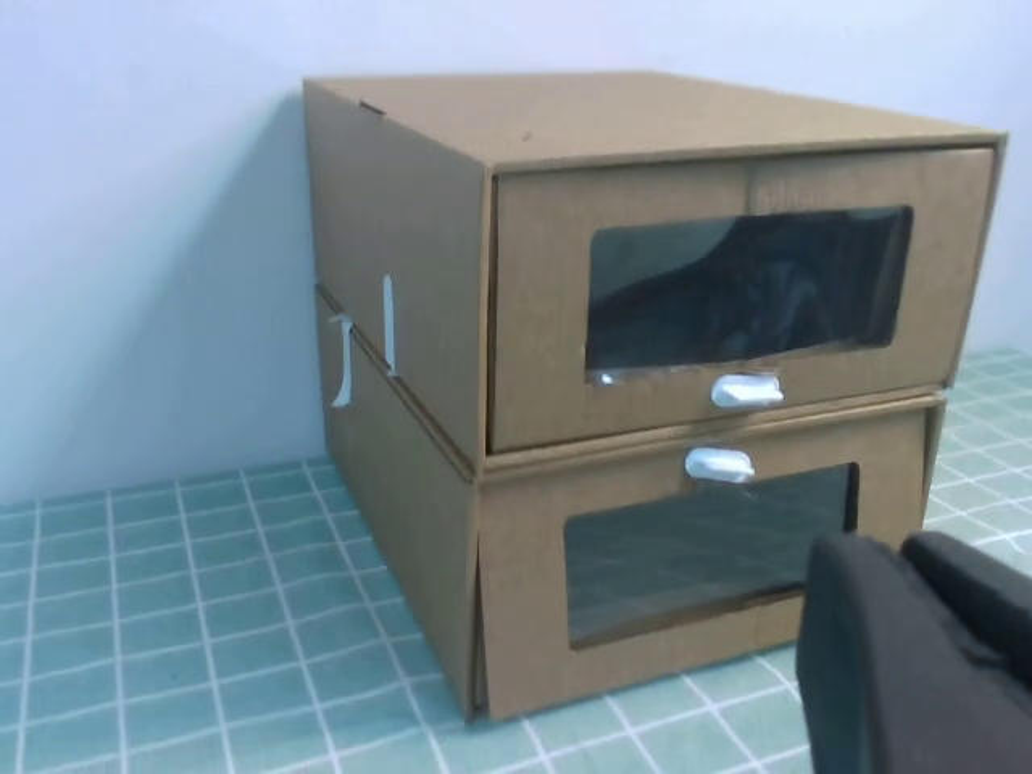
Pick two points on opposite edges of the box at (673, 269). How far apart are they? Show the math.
True size ≈ 40.0 cm
Edges: (318, 277), (979, 263)
Size in pixels = √((979 − 318)² + (277 − 263)²) = 661 px
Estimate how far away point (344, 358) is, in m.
0.63
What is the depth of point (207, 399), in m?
0.70
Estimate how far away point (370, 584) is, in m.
0.58
